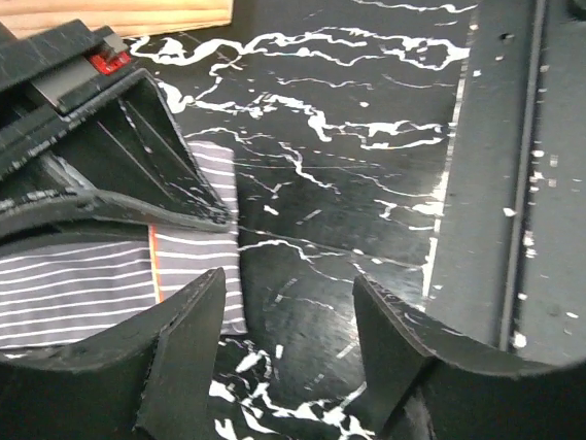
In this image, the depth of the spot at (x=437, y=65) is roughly 9.7 inches.
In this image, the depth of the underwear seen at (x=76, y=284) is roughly 9.0 inches.
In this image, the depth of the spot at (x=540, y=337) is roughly 7.1 inches.
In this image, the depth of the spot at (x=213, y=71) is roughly 10.9 inches.
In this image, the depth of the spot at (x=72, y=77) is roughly 5.3 inches.
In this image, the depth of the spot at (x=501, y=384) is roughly 1.9 inches.
